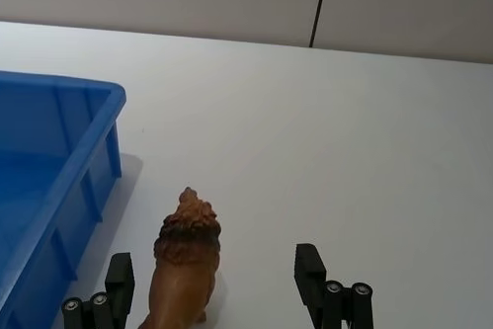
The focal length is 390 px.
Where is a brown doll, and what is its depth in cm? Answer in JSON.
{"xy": [188, 244], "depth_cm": 19.1}
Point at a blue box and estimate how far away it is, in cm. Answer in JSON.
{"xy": [5, 164], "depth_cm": 31.3}
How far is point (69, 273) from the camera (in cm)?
23.1
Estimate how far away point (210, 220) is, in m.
0.198
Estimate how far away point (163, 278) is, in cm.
18.7
